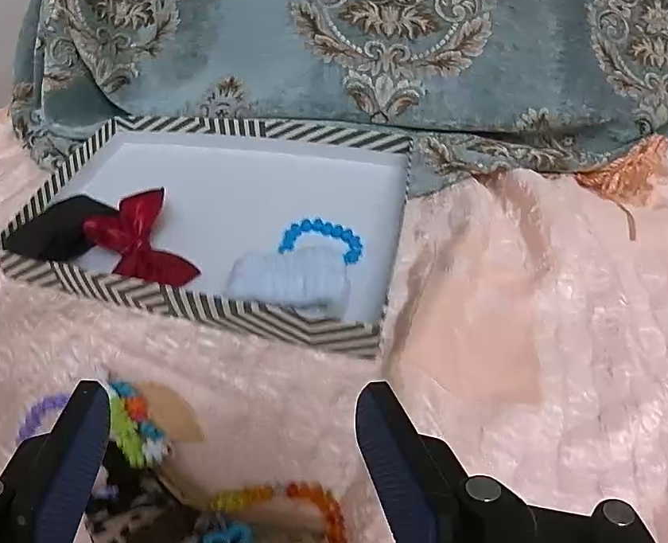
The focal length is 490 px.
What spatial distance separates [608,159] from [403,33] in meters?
0.247

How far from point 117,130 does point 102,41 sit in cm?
11.1

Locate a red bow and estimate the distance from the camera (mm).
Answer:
(142, 236), 375 mm

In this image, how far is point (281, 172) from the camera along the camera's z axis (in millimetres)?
467

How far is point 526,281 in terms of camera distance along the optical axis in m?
0.374

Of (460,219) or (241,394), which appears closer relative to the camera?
(241,394)

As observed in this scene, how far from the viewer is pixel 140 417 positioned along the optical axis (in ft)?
0.896

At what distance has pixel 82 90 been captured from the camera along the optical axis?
0.508 metres

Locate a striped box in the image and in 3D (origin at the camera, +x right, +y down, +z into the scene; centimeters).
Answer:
(190, 312), at (-9.9, 2.9, 32.9)

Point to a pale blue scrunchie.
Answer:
[289, 288]

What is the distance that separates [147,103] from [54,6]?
0.173 meters

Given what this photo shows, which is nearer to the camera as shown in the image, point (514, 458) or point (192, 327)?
point (514, 458)

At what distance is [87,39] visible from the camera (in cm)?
46.3

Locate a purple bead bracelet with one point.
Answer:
[39,413]

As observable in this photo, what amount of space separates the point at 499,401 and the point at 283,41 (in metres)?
0.398

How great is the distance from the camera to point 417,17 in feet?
1.456

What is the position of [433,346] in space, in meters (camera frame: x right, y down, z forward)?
(0.066, 0.048, 0.313)

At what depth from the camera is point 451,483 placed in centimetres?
8.3

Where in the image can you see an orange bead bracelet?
(301, 507)

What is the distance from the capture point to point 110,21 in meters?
0.477

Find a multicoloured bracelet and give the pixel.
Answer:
(134, 423)

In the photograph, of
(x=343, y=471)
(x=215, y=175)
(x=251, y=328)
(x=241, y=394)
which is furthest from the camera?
(x=215, y=175)

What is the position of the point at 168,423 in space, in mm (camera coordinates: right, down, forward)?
(-98, 94, 278)
